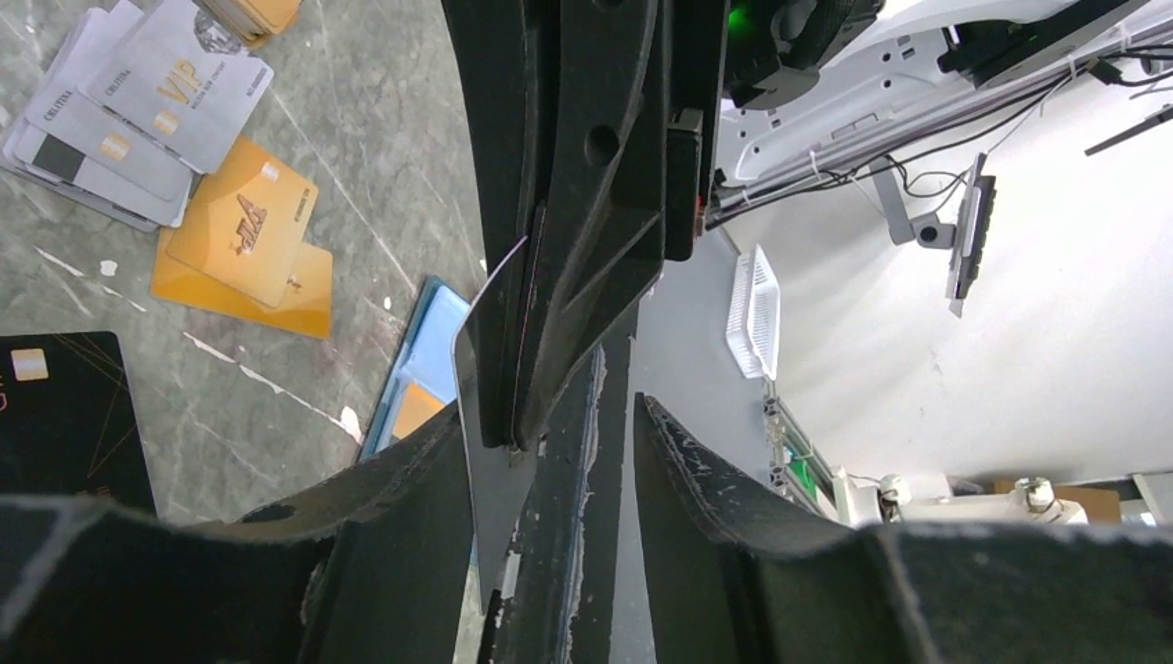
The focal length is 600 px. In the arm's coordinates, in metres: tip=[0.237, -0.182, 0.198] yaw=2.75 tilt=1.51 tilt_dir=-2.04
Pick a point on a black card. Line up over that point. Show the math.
Black card: pixel (71, 446)
Where the gripper would land: (520, 419)
Gap right in the image: about -0.058 m
Gap up in the image: about 0.013 m, after correcting for the viewing angle (in raw pixels, the point is below the landing spot)
Image right, in the arm's axes = (cos(yaw), sin(yaw)) = (cos(2.75), sin(2.75)) = (-0.924, 0.382)
Image up, in the arm's axes = (-sin(yaw), cos(yaw)) = (-0.382, -0.924)
Move = gap right * image right + gap up * image up = -0.058 * (-0.924, 0.382) + 0.013 * (-0.382, -0.924) = (0.049, -0.034) m
Goal = tip + move = (0.237, -0.182) + (0.049, -0.034) = (0.286, -0.216) m
Distance to move = sqrt(0.049^2 + (-0.034)^2) = 0.060 m
Lined up already (within 0.02 m)? 0.060 >= 0.02, so no
